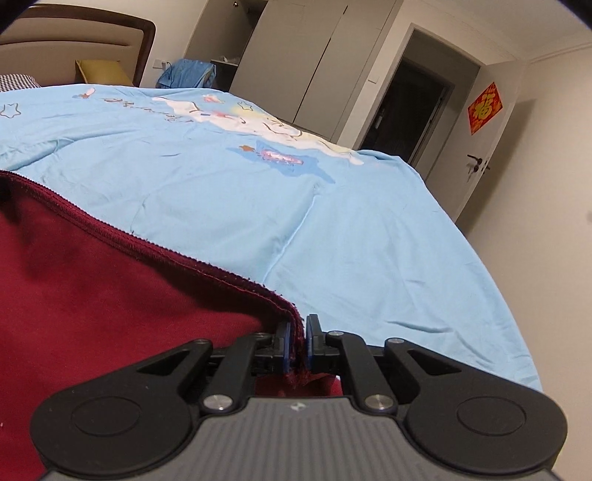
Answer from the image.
1. how far is it the spot at pixel (170, 365) to the open doorway seen at (411, 110)
Measure in centimeters. Roughly is fine. Say it as you would aloud.
four hundred fifty centimetres
2. Work out how far the bedsheet seen at (332, 221) is from the yellow pillow seen at (100, 72). Measure in centimeters. Roughly is fine. Say it as you would aloud.
one hundred eighty-six centimetres
3. From the spot at pixel (166, 74), how far is the spot at pixel (194, 47) (centimeters)? Roughly is fine. Say it as you would aloud.
forty-eight centimetres
4. what depth is the open doorway seen at (411, 110) at
Measure in centimeters. Roughly is fine. Say it as you would aloud.
three hundred fifty-four centimetres
5. whats closer to the camera the spot at pixel (491, 158) or the yellow pillow seen at (100, 72)
the yellow pillow seen at (100, 72)
6. camera to the bedsheet seen at (332, 221) distance pls
Measure in centimeters. Roughly is fine. Say it as you would aloud.
forty-three centimetres
7. Please tell me the depth of the spot at pixel (323, 185) as seen from the camera. Measure in centimeters. Roughly is fine. Say it as you would aloud.
fifty-seven centimetres
